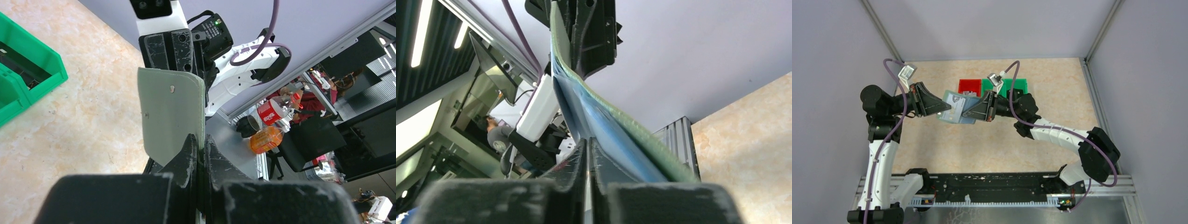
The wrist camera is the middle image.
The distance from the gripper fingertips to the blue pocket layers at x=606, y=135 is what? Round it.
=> 3 centimetres
